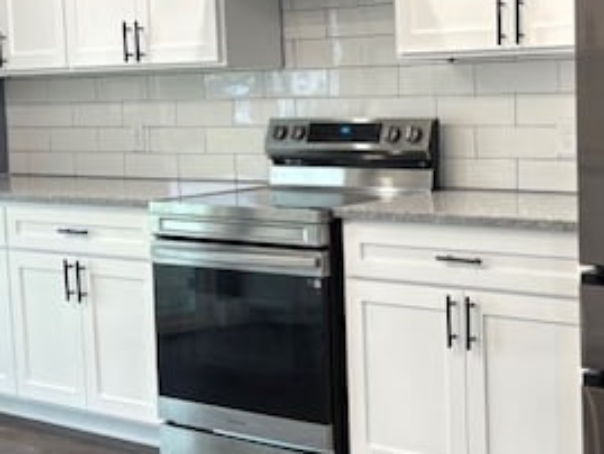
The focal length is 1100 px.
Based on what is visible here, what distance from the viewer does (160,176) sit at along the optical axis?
479 centimetres

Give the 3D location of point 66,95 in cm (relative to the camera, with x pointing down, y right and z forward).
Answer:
(-59, -104, 513)

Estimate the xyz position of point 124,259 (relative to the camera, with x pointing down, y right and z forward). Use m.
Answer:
(0.11, -0.62, 4.06)

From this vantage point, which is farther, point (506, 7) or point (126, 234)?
point (126, 234)

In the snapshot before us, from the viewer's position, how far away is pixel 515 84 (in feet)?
11.9

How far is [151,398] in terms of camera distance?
4.06m

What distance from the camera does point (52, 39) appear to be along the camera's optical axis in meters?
4.69

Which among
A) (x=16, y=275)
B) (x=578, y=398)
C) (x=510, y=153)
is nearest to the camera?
(x=578, y=398)

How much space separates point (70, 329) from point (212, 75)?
1140 millimetres

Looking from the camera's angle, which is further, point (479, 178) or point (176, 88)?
point (176, 88)

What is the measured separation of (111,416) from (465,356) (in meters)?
1.68

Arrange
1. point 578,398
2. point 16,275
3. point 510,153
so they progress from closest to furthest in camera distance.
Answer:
1. point 578,398
2. point 510,153
3. point 16,275

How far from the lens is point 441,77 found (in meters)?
3.81

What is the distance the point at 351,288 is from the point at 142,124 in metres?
1.79

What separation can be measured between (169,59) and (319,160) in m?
0.71

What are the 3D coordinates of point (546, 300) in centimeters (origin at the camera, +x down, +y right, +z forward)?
(20, 66, 293)

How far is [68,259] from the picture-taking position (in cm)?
425

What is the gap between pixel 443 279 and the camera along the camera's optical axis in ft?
10.3

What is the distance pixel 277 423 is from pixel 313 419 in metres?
0.16

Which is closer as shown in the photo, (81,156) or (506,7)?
(506,7)

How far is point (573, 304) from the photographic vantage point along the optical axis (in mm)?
2877

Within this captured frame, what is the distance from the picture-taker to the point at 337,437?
344 cm

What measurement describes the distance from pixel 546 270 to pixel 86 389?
6.71 ft
